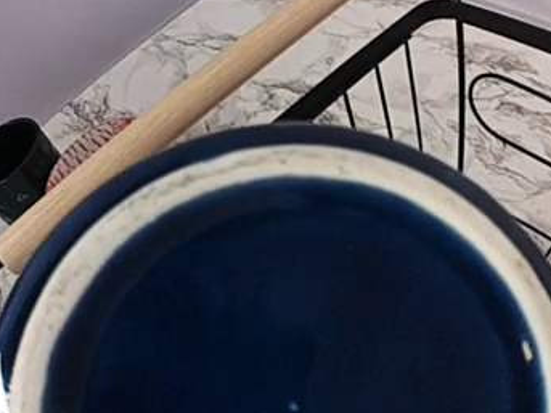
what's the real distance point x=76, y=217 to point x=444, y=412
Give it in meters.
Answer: Roughly 0.057 meters
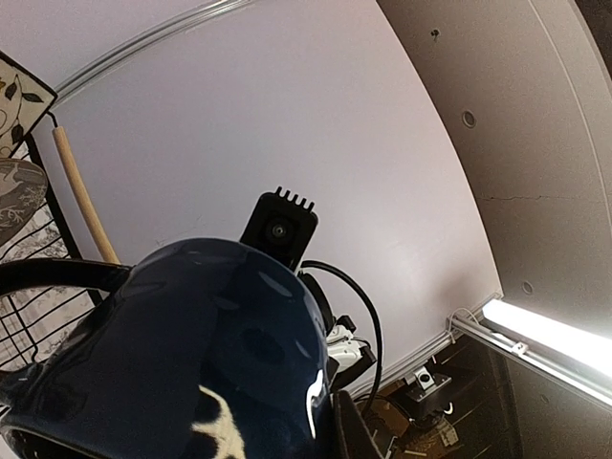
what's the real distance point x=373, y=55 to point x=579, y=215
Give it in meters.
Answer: Roughly 1.596 meters
